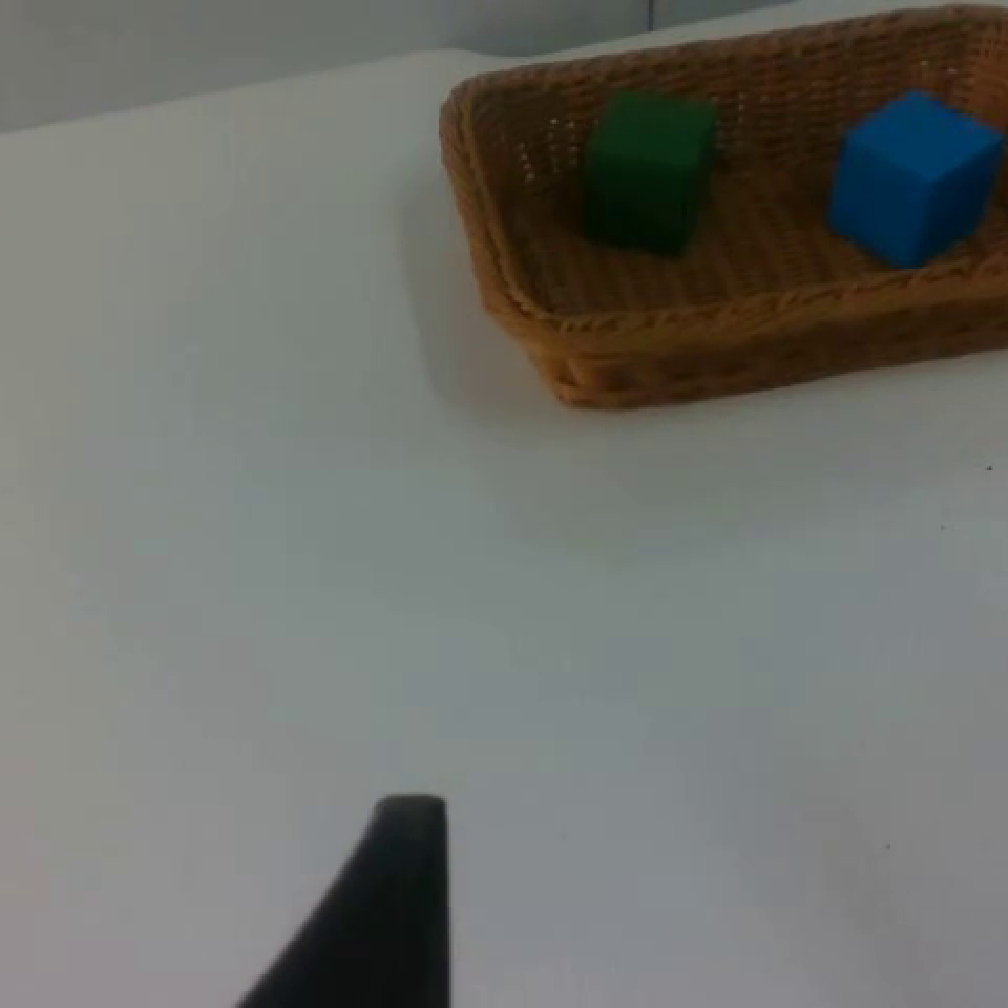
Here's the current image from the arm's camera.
How wide do my fingers need to spread to hold the green cube? A rough figure will do. Answer in a sentence. -> I'd put it at 6 cm.
Give me the depth of the green cube. A rough figure will do. Tell me briefly. -> Somewhere near 56 cm.
Tell me the distance from the viewpoint to the basket. A rough figure will do. Tell me briefly. -> Depth: 50 cm.
